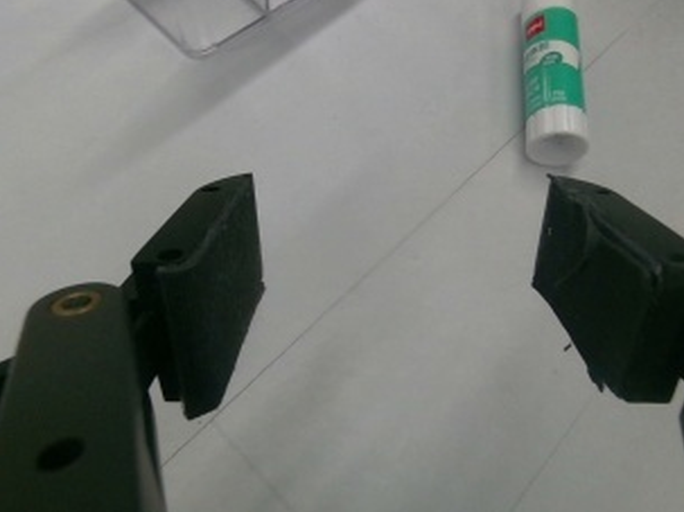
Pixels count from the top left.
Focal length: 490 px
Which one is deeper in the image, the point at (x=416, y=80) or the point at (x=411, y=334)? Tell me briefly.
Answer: The point at (x=416, y=80), I'd say.
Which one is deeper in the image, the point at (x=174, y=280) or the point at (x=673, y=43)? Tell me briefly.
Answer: The point at (x=673, y=43), I'd say.
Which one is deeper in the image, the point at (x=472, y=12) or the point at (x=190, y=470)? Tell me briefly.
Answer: The point at (x=472, y=12), I'd say.
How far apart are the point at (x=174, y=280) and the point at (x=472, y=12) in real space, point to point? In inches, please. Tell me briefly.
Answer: About 9.2 inches apart.
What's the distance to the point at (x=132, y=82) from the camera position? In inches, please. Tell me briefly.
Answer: Depth: 8.5 inches.
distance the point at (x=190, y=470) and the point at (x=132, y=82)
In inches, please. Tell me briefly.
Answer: approx 6.3 inches
